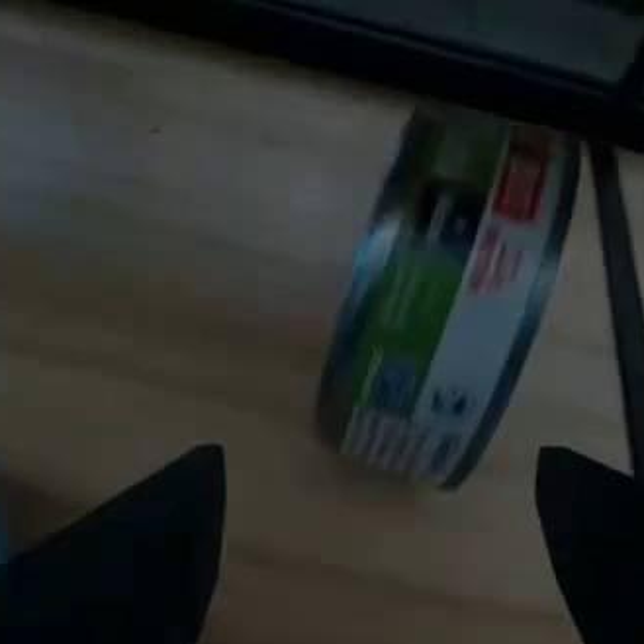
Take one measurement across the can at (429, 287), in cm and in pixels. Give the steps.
True size ≈ 3.4 cm
Opposite edges: (354, 262), (538, 323)
Apparent size = √((538 - 354)² + (323 - 262)²) = 194 px
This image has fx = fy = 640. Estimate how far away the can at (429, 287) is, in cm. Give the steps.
Depth = focal length × true size / apparent size = 640 × 3.4 / 194 = 11.2 cm
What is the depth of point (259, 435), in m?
0.170
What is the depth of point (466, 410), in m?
0.117
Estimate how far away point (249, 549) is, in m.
0.151
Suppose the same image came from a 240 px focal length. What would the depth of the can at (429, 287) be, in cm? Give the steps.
Depth = focal length × true size / apparent size = 240 × 3.4 / 194 = 4.2 cm
